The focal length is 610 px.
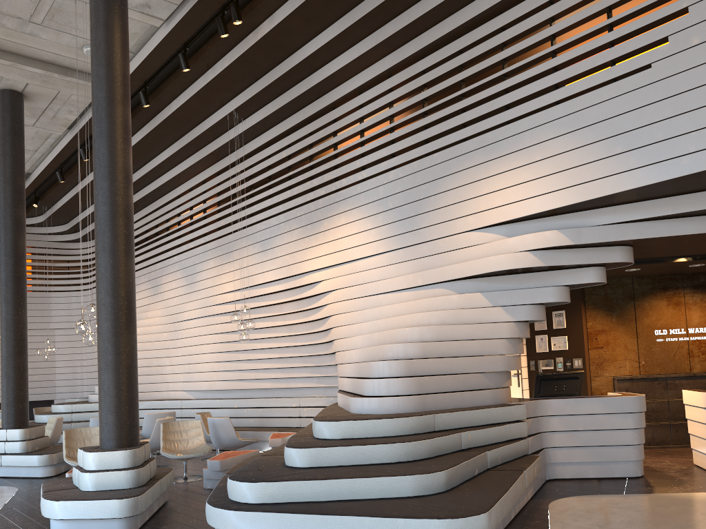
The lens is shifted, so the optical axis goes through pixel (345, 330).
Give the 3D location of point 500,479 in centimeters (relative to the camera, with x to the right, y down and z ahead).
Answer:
(131, 127, 514)

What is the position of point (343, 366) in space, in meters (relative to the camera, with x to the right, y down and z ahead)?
(-0.04, 0.49, 8.21)

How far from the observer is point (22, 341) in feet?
30.8

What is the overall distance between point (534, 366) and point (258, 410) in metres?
4.92

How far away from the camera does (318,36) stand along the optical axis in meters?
7.96

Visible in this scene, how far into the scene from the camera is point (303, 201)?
30.8 feet

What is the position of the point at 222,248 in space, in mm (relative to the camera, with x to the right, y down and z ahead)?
(-2302, -1527, 11324)

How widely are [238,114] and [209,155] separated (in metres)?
1.51

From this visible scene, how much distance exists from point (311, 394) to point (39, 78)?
21.5 feet

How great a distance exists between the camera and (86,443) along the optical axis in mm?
8031

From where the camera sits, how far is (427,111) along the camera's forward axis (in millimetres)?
7532

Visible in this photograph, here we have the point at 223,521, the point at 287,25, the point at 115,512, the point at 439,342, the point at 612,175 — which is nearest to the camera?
the point at 223,521

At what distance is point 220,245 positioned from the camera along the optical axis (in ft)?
37.3

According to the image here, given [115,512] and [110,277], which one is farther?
[110,277]

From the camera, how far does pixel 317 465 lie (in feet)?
16.7

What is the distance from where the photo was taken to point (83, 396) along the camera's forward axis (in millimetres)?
17045

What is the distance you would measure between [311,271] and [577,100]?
4614 mm

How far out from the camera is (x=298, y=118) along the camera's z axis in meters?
9.45

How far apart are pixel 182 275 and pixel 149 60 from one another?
4.75 m

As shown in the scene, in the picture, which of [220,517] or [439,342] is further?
[439,342]

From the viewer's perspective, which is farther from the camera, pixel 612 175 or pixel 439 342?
pixel 439 342

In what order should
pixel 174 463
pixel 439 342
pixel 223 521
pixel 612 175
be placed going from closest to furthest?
pixel 223 521 → pixel 612 175 → pixel 439 342 → pixel 174 463

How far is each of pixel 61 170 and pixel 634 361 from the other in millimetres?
12006
